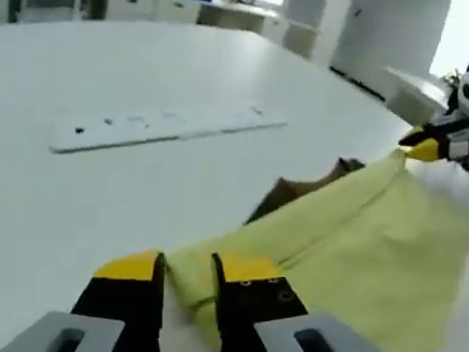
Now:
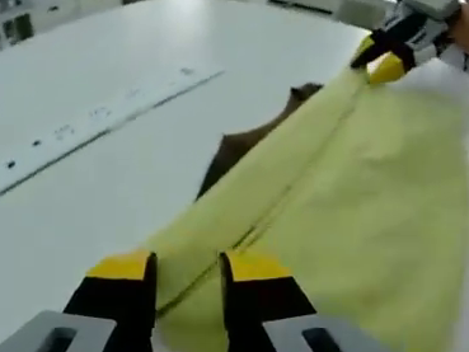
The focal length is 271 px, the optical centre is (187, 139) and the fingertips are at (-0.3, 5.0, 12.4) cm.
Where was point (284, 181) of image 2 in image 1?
[316, 232]
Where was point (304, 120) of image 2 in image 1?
[345, 188]
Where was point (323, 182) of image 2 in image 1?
[347, 243]
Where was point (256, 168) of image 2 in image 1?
[298, 214]
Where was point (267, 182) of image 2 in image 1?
[303, 229]
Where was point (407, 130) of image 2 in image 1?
[424, 225]
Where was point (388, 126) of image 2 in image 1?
[410, 216]
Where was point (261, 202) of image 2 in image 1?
[294, 244]
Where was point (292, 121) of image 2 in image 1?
[336, 186]
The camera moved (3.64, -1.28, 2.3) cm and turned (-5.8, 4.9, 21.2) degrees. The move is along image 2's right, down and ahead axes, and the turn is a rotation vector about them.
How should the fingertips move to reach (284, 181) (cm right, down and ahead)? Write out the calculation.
Match in image 1: (316, 232)
Lens distortion: too large to triangulate
Estimated depth ≈ 16.8 cm
Right of the camera ≈ 6.3 cm
Down from the camera ≈ 2.7 cm
From the fingertips = (right, down, depth) - fingertips = (6.3, 2.7, 16.8) - (-0.3, 5.0, 12.4) = (6.6, -2.3, 4.4) cm
Between the fingers? no
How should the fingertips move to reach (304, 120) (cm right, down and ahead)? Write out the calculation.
Match in image 1: (345, 188)
Lens distortion: too large to triangulate
Estimated depth ≈ 20.7 cm
Right of the camera ≈ 9.6 cm
Down from the camera ≈ -1.6 cm
From the fingertips = (right, down, depth) - fingertips = (9.6, -1.6, 20.7) - (-0.3, 5.0, 12.4) = (9.9, -6.6, 8.3) cm
Between the fingers? no
